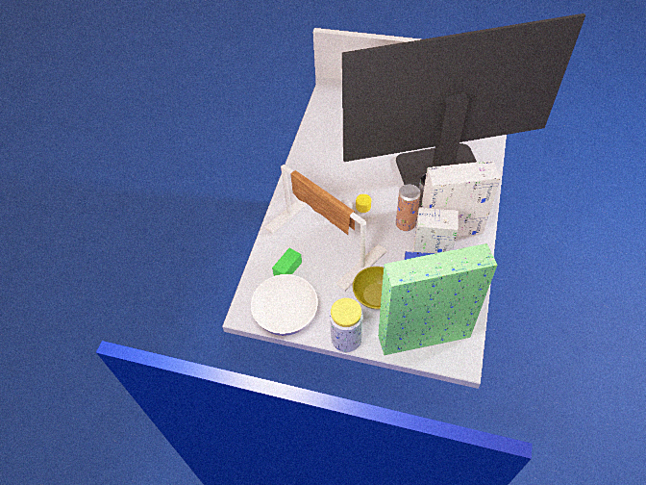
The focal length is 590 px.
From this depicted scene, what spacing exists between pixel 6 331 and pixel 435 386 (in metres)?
1.633

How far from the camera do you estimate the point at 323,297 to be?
1.449m

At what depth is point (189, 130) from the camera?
9.315 feet

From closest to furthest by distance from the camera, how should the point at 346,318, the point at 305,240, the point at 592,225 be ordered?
1. the point at 346,318
2. the point at 305,240
3. the point at 592,225

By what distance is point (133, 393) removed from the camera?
99.9cm

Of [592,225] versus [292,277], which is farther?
[592,225]

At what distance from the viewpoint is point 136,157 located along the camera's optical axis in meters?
2.747

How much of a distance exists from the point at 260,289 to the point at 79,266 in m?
1.309

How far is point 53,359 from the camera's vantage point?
2.154 meters

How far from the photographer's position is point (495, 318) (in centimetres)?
219.5

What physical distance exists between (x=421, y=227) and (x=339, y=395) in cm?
89.3

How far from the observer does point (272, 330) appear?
137.9cm

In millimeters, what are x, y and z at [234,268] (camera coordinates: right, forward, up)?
(-361, 2364, -103)

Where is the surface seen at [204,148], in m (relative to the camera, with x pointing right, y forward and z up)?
(-0.563, 2.763, 0.444)

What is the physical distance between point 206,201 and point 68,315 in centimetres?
73.6

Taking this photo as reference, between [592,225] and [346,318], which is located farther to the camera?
[592,225]

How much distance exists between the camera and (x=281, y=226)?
1.575 metres

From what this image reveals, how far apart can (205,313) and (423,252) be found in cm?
109.8

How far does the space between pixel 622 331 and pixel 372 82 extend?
1414 millimetres

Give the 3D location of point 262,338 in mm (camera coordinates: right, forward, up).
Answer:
(-145, 1408, -230)

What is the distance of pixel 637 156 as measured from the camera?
263.0 cm

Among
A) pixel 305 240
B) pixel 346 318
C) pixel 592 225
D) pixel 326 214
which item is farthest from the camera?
pixel 592 225

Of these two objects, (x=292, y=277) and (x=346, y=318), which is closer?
(x=346, y=318)
